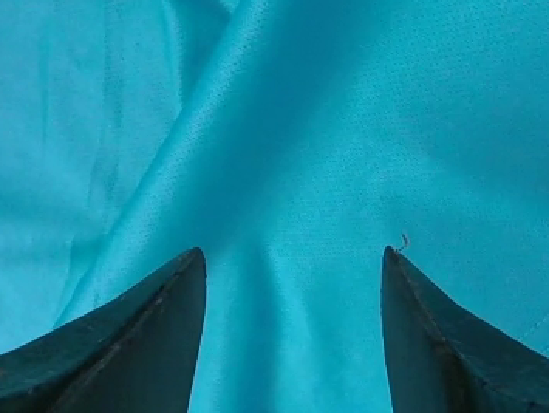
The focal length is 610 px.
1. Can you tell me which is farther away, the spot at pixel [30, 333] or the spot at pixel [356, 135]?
the spot at pixel [30, 333]
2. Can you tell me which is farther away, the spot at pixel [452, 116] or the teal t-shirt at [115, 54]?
the teal t-shirt at [115, 54]
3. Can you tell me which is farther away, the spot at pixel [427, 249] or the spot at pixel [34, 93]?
the spot at pixel [34, 93]
